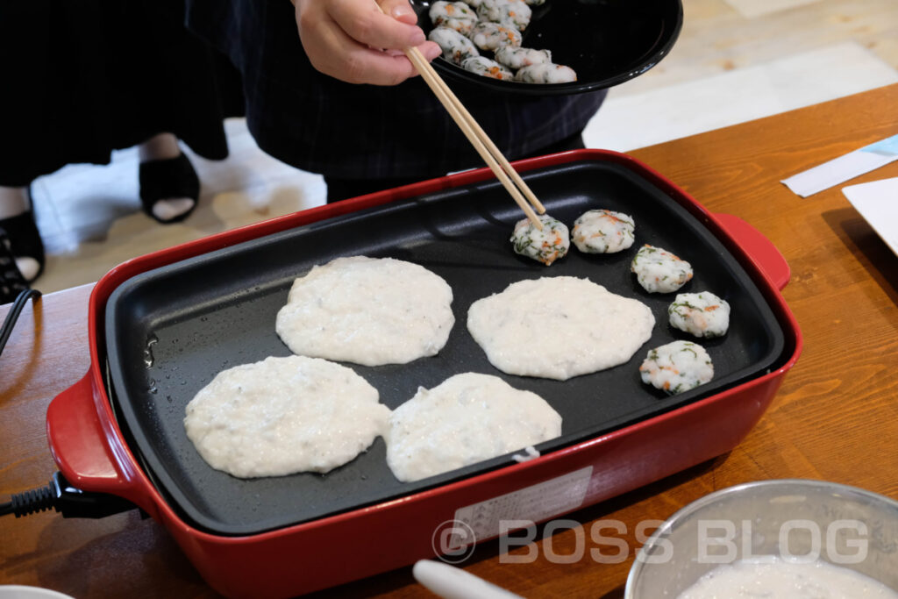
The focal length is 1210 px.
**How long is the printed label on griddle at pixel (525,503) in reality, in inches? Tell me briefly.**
Roughly 3.2 inches.

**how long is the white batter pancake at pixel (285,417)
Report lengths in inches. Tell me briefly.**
4.7 inches, roughly.

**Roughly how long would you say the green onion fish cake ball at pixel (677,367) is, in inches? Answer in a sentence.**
I'd guess 1.7 inches.

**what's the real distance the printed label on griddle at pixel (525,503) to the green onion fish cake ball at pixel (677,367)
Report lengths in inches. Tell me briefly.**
~5.2 inches

